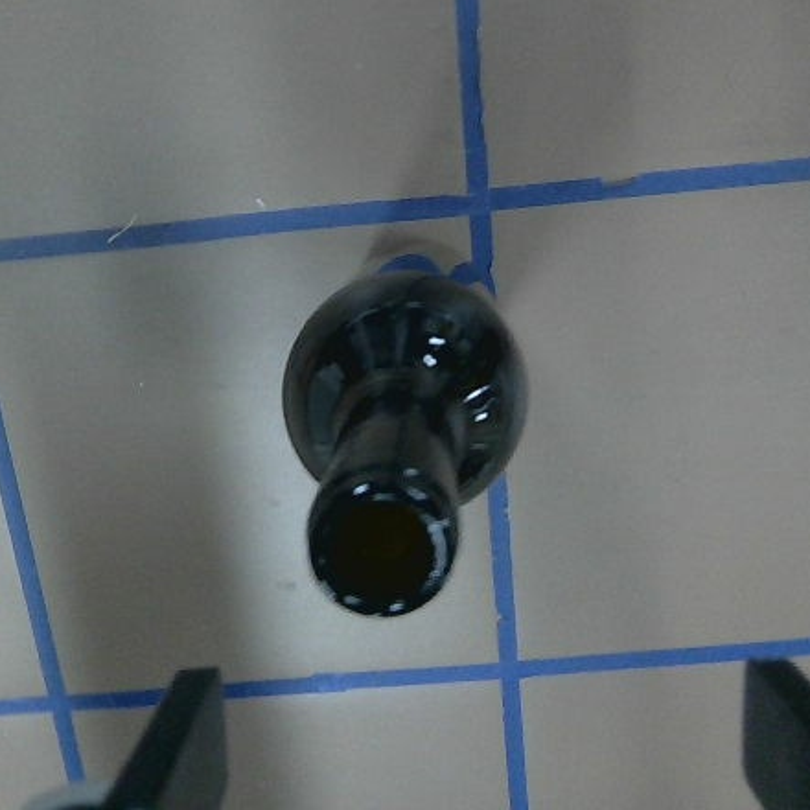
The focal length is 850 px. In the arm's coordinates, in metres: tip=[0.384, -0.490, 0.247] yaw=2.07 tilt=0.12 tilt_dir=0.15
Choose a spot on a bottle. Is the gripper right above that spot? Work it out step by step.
Bottle: pixel (404, 378)
Spot straight below the gripper: (462, 383)
Error right in the picture ≈ -0.018 m
Error up in the picture ≈ 0.043 m
Picture right, in the arm's axes = (cos(yaw), sin(yaw)) = (cos(2.07), sin(2.07)) = (-0.479, 0.878)
Picture up, in the arm's axes = (-sin(yaw), cos(yaw)) = (-0.878, -0.479)
Move = error right * picture right + error up * picture up = -0.018 * (-0.479, 0.878) + 0.043 * (-0.878, -0.479) = (-0.029, -0.036) m
Goal = tip + move = (0.384, -0.490) + (-0.029, -0.036) = (0.355, -0.526) m
Distance to move = sqrt((-0.029)^2 + (-0.036)^2) = 0.046 m
Lined up (within 0.02 m)? 0.046 >= 0.02, so no
